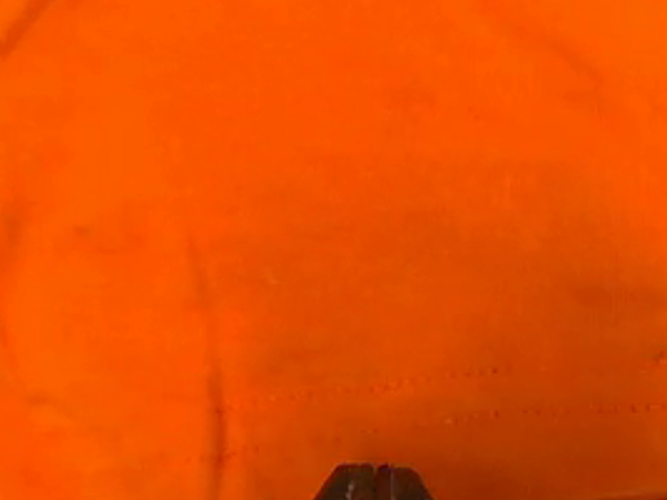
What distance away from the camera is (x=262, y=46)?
0.527 ft

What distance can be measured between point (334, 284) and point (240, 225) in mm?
18

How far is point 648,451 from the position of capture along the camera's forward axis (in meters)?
0.15

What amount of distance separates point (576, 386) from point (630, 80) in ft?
0.16

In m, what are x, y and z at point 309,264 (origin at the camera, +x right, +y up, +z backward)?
(-0.004, -0.003, -0.158)

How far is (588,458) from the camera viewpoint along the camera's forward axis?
0.497ft

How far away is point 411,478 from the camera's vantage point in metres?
0.13

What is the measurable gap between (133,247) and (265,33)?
0.04 metres

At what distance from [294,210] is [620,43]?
0.186 ft

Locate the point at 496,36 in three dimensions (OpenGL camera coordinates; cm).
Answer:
(2.6, 3.3, -15.6)

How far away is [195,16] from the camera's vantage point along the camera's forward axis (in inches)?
6.38

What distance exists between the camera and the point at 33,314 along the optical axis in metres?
0.16

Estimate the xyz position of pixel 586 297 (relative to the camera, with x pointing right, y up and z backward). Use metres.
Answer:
(0.040, -0.008, -0.153)

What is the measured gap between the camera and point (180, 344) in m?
0.16

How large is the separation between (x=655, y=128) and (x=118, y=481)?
0.335 ft

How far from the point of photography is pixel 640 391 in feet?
0.49

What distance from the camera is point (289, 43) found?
0.16m
